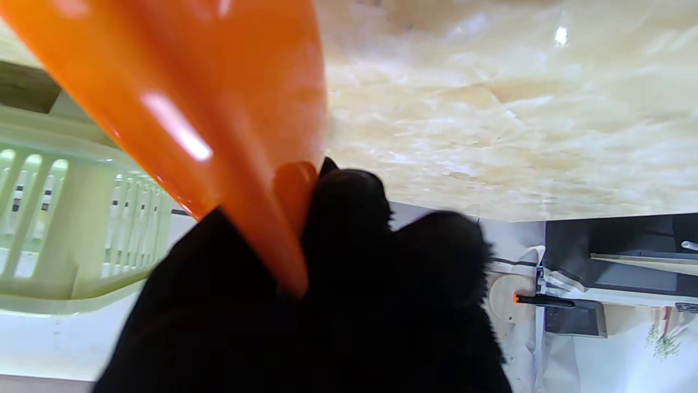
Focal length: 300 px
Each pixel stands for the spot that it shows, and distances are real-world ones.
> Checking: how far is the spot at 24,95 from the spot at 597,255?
The distance is about 2026 millimeters.
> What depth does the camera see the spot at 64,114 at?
Estimated at 259 millimeters.
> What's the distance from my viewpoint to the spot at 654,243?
Approximately 1322 millimeters.
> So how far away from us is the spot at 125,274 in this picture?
Maybe 326 millimeters.
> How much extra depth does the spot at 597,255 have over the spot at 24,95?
About 1158 millimeters further away.
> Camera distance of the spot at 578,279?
Roughly 1445 millimeters from the viewpoint.
